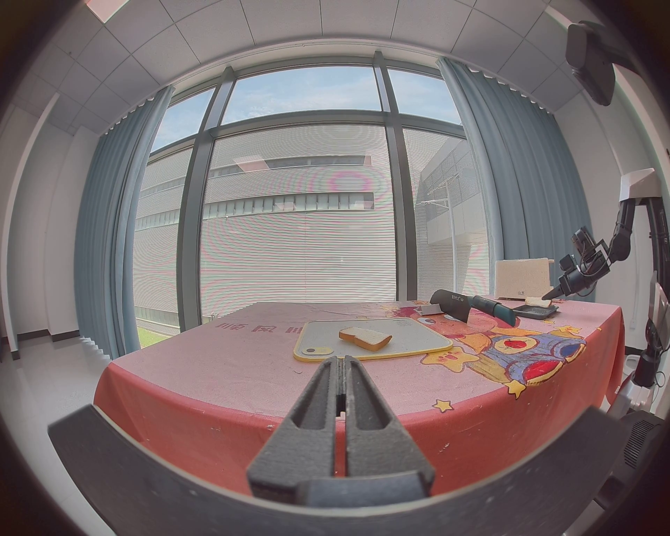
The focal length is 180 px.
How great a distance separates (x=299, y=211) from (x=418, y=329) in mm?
995

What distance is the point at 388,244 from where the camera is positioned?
1.099 metres

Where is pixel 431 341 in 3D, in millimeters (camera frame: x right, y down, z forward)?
(166, 127, 281)

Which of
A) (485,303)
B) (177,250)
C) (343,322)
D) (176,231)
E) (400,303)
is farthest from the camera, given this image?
(176,231)

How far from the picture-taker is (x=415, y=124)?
1076mm

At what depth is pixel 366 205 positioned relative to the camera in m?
1.107

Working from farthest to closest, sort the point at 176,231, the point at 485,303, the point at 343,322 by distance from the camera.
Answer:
1. the point at 176,231
2. the point at 343,322
3. the point at 485,303

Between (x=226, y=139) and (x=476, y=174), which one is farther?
(x=226, y=139)

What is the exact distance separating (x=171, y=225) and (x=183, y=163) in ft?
1.784

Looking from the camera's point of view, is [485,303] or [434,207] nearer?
[485,303]

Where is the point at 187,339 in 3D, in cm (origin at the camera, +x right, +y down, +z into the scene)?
(-27.9, 13.7, 27.3)

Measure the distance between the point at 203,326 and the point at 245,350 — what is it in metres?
0.183

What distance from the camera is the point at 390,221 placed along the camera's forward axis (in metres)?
1.102

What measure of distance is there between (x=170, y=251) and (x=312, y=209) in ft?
3.826

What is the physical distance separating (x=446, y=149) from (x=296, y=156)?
1.101 metres

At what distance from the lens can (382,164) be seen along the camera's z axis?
110.7cm

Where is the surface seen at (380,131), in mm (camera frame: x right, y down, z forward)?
(324, -979, 1111)

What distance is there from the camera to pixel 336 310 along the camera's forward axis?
0.589 metres

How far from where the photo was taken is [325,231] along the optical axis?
3.651 ft

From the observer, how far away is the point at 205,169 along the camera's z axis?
1147 mm

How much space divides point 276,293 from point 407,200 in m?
0.984

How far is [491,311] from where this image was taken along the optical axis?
0.284 meters

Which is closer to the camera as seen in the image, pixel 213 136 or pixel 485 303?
pixel 485 303
